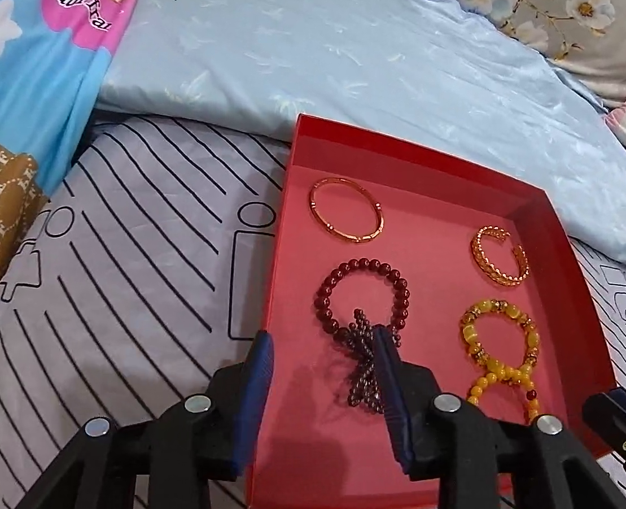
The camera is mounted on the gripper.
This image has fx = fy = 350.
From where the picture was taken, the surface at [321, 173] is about 0.273 m away.
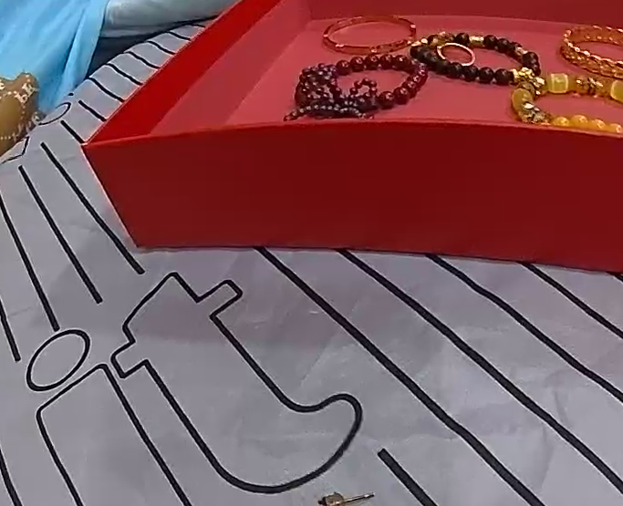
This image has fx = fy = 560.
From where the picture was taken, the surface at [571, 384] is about 0.133 m away.
